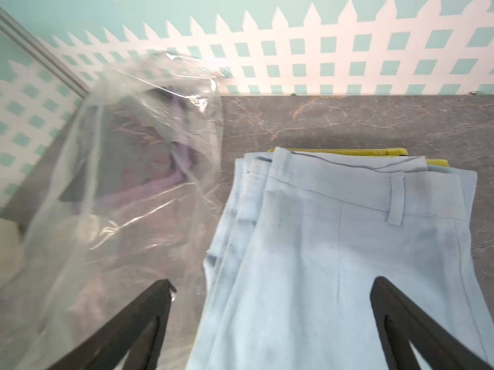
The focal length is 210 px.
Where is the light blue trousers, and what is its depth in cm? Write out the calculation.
Position in the image: (329, 221)
Opposite edges: (206, 259), (471, 259)
Apparent size = 471 - 206 = 265 px
True size ≈ 26.9 cm
Distance = focal length * true size / apparent size = 210 * 26.9 / 265 = 21.3 cm
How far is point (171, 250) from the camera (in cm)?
37.7
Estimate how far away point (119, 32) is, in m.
0.490
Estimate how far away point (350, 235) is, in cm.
21.6
